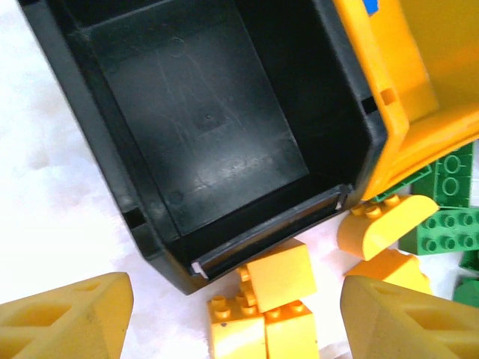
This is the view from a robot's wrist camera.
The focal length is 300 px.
how long the yellow brick at pixel (278, 278) is? A rough figure will do. Answer: Roughly 5 centimetres at its longest.
Give your best guess for how wide the yellow brick at pixel (278, 278) is. A rough figure will do. Answer: Maybe 3 centimetres.
Distance from camera: which is greater, the green brick at pixel (451, 229) or the yellow brick at pixel (278, 278)? Answer: The green brick sits farther back.
